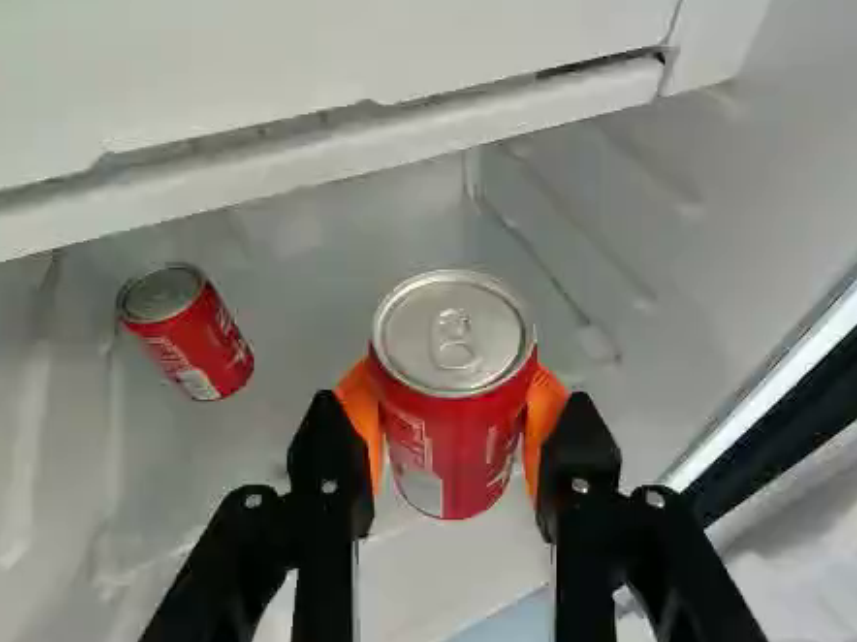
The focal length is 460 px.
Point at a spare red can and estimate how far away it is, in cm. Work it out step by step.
Position in the image: (189, 336)
Opposite edges: (142, 276), (239, 387)
Apparent size = sqrt((239 - 142)**2 + (387 - 276)**2) = 147 px
True size ~ 10.5 cm
Depth = focal length * true size / apparent size = 460 * 10.5 / 147 = 32.9 cm
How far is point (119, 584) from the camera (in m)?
0.278
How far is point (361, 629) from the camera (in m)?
0.577
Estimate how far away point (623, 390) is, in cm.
40.0
